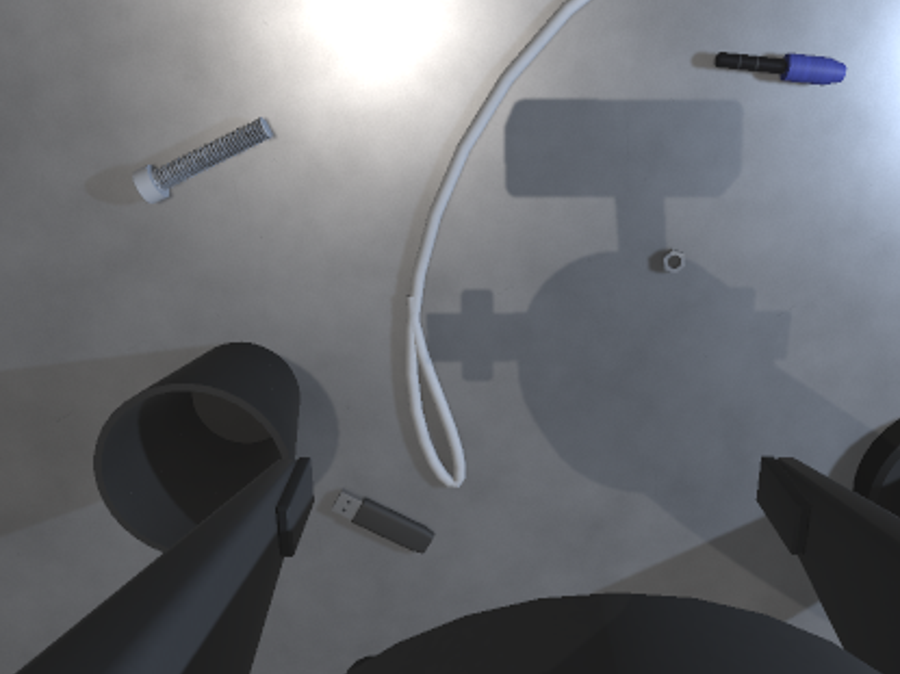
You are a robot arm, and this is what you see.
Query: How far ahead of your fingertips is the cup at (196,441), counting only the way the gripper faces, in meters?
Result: Approx. 0.241 m
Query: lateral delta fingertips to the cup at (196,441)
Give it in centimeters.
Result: 14.3 cm to the left
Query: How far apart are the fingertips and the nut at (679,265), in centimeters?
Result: Approx. 27.3 cm
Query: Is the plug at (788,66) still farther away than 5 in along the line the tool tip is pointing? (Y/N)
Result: Y
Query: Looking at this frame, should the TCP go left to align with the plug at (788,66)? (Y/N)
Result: N
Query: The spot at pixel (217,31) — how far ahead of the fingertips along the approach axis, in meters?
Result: Approx. 0.258 m
